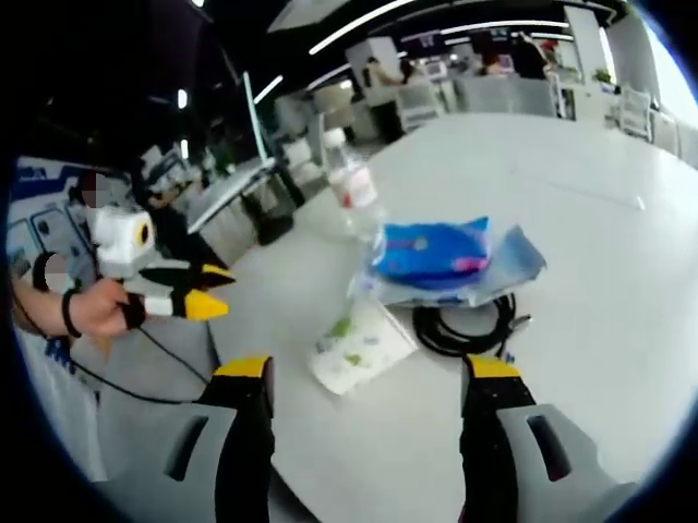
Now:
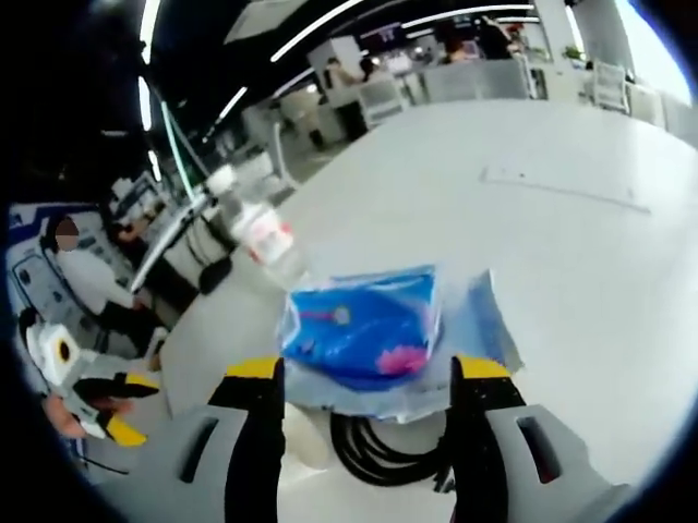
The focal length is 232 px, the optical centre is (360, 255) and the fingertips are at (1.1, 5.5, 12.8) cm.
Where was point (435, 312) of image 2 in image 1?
[488, 239]
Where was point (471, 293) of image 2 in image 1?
[509, 239]
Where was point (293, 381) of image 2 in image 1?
[381, 292]
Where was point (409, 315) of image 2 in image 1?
[472, 240]
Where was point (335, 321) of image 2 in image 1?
[415, 247]
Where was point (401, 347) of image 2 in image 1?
[469, 257]
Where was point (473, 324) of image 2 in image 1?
[514, 257]
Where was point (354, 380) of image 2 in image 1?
[432, 282]
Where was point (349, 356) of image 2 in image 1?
[430, 264]
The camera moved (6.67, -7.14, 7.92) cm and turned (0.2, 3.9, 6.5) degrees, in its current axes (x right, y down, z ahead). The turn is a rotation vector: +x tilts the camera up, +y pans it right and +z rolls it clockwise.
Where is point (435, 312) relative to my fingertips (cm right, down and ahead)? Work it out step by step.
Same point in image 1: (488, 239)
Lens distortion: too large to triangulate
Estimated depth ≈ 14.5 cm
Right of the camera ≈ 5.0 cm
Down from the camera ≈ 3.8 cm
From the fingertips = (right, down, depth) - fingertips = (5.0, 3.8, 14.5) - (1.1, 5.5, 12.8) = (3.9, -1.7, 1.7) cm
Would closing now pinch that exact spot? no
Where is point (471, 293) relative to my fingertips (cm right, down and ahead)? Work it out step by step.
Same point in image 1: (509, 239)
Lens distortion: too large to triangulate
Estimated depth ≈ 17.2 cm
Right of the camera ≈ 9.1 cm
Down from the camera ≈ 3.1 cm
From the fingertips = (right, down, depth) - fingertips = (9.1, 3.1, 17.2) - (1.1, 5.5, 12.8) = (8.0, -2.4, 4.4) cm
Would closing now pinch that exact spot? no
